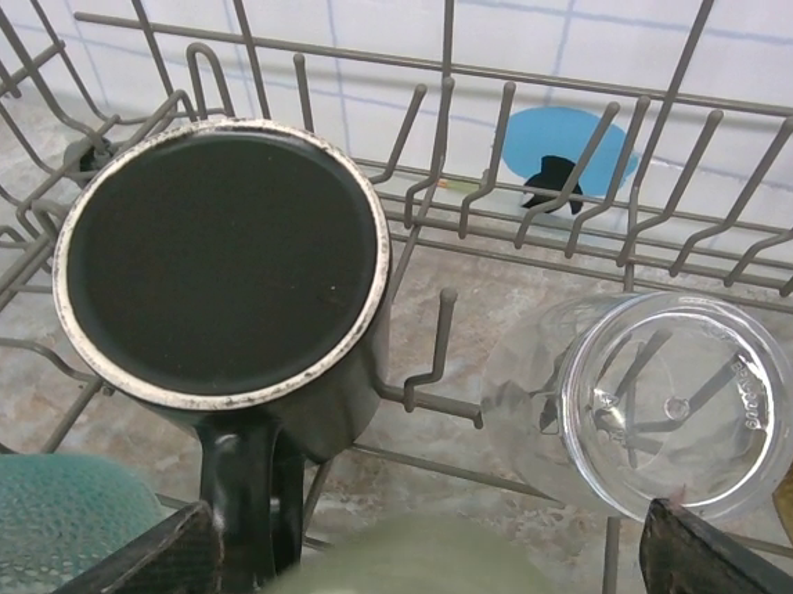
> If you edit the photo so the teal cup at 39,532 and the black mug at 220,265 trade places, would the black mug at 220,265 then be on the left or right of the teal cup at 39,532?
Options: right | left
left
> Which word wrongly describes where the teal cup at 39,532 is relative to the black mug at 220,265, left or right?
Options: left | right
right
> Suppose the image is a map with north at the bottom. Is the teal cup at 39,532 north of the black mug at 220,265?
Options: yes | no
yes
